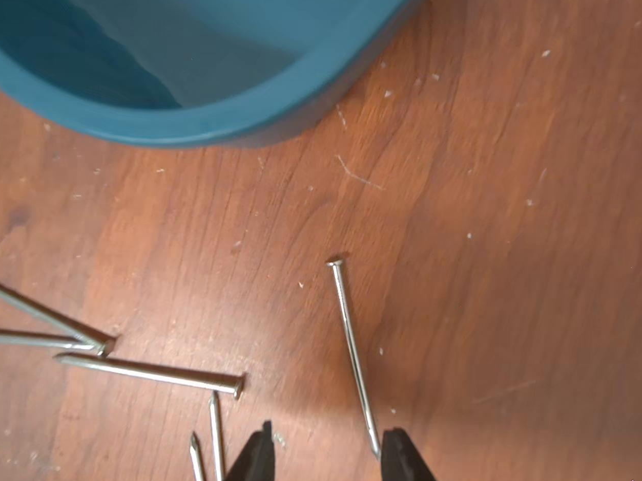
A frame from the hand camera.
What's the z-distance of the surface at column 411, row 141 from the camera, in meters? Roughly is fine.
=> 0.12m from the camera.
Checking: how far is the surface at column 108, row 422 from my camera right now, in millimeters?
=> The camera is 135mm from the surface at column 108, row 422.
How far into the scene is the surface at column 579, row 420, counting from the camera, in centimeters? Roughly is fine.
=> The camera is 12cm from the surface at column 579, row 420.
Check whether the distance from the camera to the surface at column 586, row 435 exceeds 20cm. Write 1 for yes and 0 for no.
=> 0
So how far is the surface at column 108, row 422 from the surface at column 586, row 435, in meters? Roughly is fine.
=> About 0.18m.
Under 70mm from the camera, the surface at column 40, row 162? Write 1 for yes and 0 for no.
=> 0
